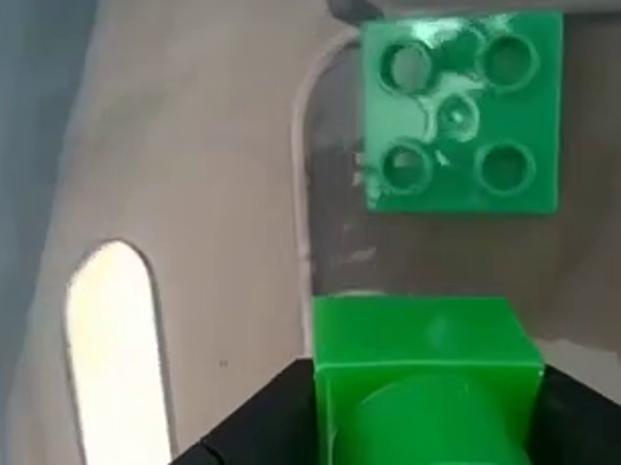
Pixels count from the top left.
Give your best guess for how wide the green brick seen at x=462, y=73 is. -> About 3.1 cm.
